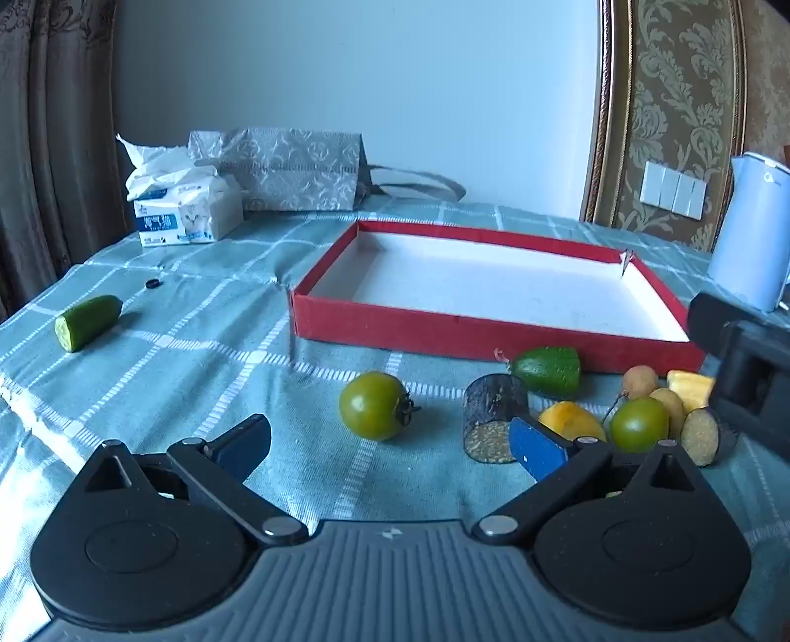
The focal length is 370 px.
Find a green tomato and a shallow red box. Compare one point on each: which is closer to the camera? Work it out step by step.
Green tomato: pixel (374, 405), depth ≈ 17.1 cm
Shallow red box: pixel (435, 323), depth ≈ 22.8 cm
Comparison: 17.1 < 22.8
Answer: green tomato
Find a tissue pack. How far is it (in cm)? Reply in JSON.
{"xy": [185, 207], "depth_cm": 39.2}
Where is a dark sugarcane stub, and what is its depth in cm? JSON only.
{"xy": [494, 418], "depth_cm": 16.0}
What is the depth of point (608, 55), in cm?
45.9
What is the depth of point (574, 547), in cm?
4.9
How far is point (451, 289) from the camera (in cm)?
32.4
